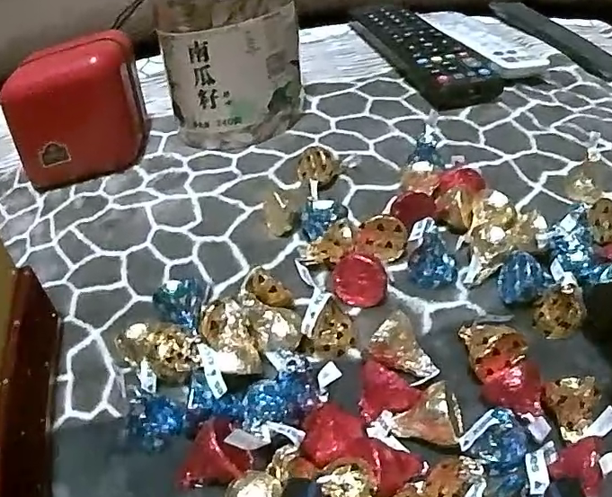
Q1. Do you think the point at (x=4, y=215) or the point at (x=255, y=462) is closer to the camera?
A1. The point at (x=255, y=462).

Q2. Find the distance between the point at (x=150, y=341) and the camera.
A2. About 0.202 m.

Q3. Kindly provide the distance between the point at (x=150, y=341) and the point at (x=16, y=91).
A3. About 0.186 m.

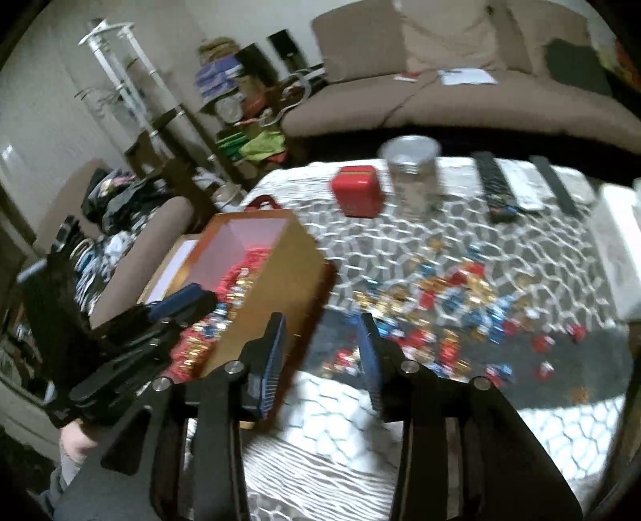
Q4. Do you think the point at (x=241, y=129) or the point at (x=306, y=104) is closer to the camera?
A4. The point at (x=306, y=104).

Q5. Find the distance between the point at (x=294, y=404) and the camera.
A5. About 0.266 m.

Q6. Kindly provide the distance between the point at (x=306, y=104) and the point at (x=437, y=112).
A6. About 0.666 m.

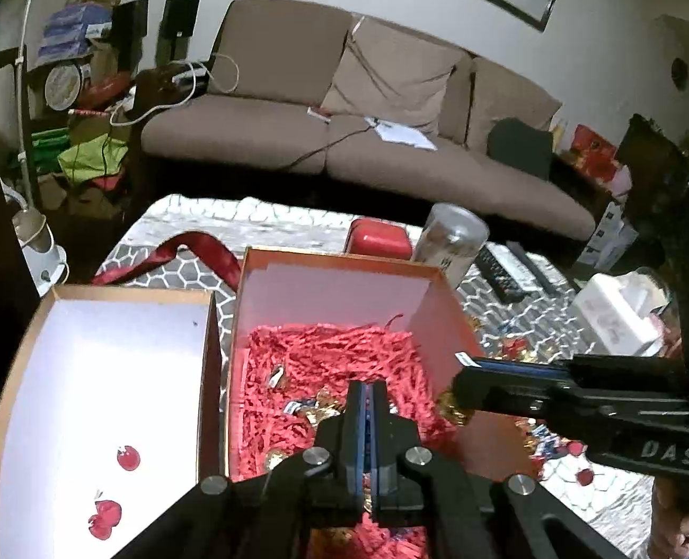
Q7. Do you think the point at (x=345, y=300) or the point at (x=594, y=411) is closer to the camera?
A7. The point at (x=594, y=411).

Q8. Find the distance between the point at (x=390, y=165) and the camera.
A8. About 0.946 m.

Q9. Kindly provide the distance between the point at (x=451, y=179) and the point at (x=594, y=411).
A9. About 1.020 m.

